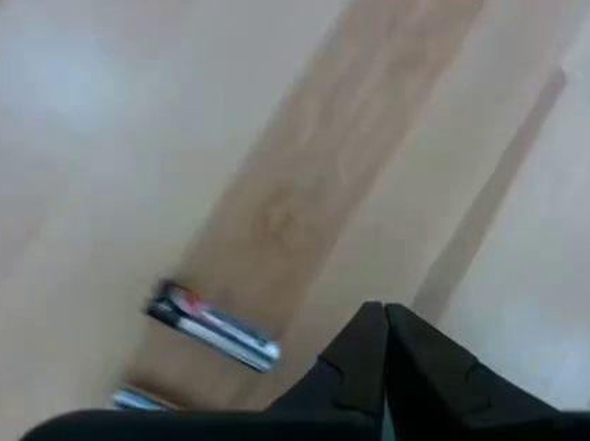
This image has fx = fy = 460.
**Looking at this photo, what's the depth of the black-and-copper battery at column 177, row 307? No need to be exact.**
16 cm

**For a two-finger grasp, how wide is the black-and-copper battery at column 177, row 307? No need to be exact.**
1 cm

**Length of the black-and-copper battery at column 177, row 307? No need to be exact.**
5 cm

